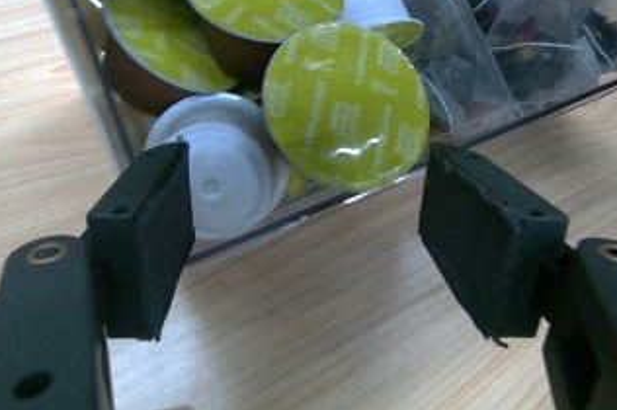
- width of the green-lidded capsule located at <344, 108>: 5.3 centimetres.
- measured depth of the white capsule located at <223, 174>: 12.1 centimetres.
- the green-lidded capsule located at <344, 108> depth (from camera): 12.4 centimetres.
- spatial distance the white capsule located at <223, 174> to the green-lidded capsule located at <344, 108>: 4.0 centimetres.
